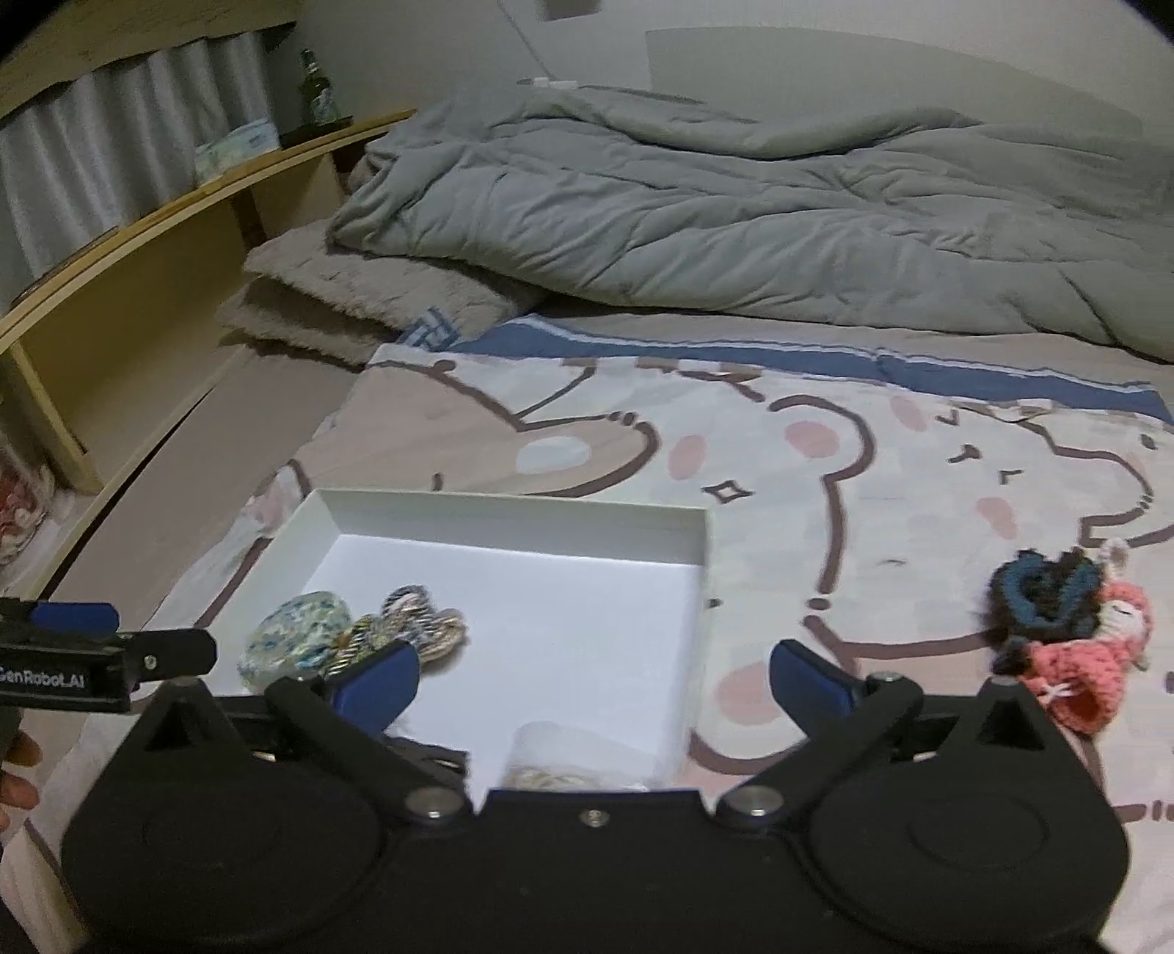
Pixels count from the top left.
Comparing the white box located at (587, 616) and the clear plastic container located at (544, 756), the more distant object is the white box.
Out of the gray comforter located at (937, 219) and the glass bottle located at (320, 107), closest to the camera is the gray comforter.
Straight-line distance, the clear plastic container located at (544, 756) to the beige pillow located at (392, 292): 59.8 cm.
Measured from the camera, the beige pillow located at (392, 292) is 62.0 cm away.
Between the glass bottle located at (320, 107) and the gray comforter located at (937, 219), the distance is 126.2 cm.
